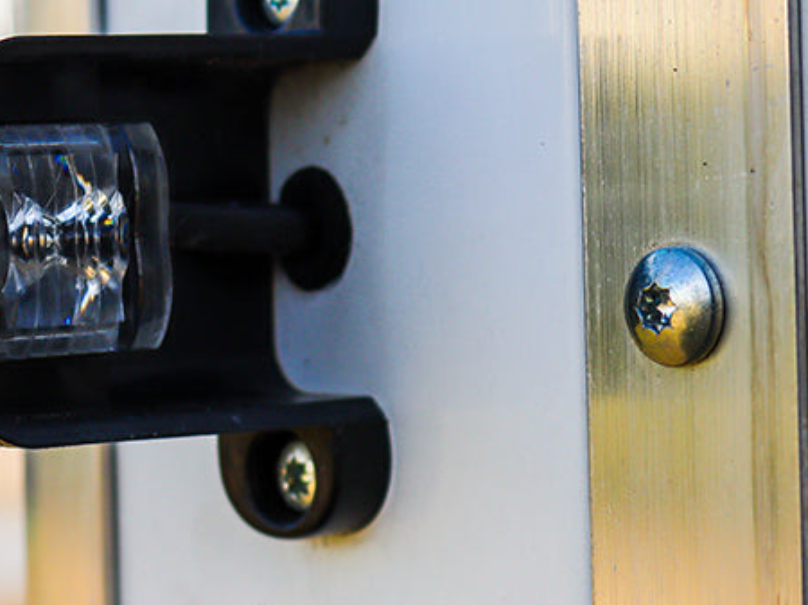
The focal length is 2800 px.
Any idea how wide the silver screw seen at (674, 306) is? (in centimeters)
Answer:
1.2 centimeters.
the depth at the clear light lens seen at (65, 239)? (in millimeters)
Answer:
303 millimeters.
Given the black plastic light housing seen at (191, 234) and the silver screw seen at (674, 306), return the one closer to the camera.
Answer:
The silver screw.
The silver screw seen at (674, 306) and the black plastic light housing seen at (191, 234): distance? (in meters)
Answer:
0.063 meters.
